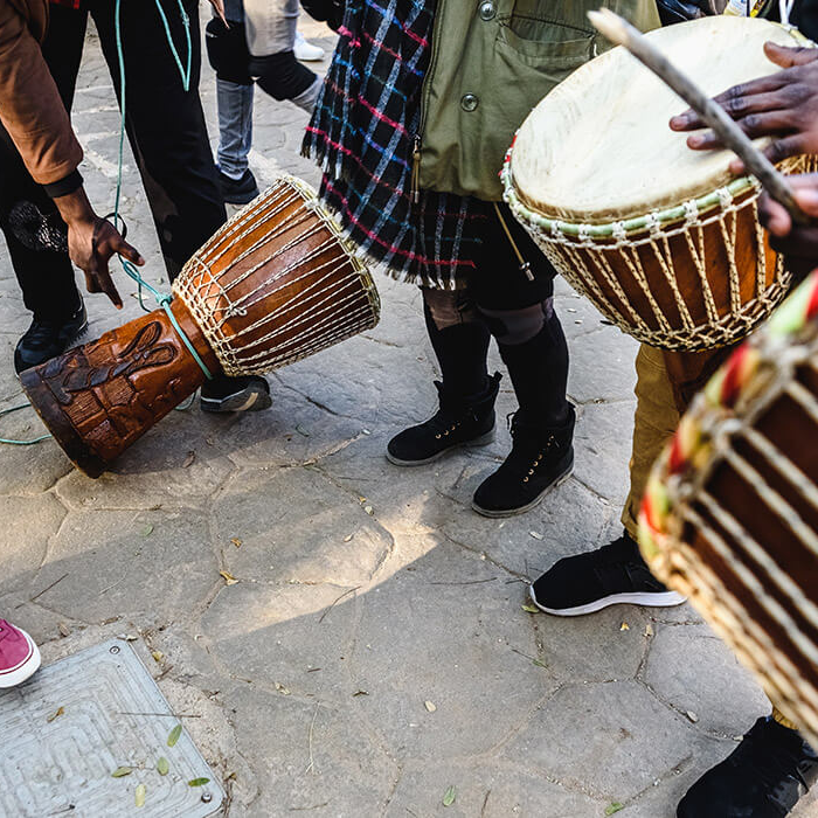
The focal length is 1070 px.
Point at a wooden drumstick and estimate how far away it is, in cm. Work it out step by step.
Location: (699, 106)
Endpoints: (601, 8), (809, 219)
Size in the image = √((809 - 601)² + (219 - 8)²) = 296 px
True size ≈ 30.9 cm
Distance = focal length · true size / size in the image = 1070 · 30.9 / 296 = 111.7 cm
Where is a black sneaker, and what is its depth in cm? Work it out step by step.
Location: (601, 582)
Endpoints: (528, 588), (683, 596)
Size in the image = √((683 - 528)² + (596 - 588)²) = 155 px
True size ≈ 30.9 cm
Distance = focal length · true size / size in the image = 1070 · 30.9 / 155 = 213.3 cm
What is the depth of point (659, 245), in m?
1.56
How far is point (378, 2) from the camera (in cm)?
193.1
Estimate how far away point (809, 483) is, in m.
1.04
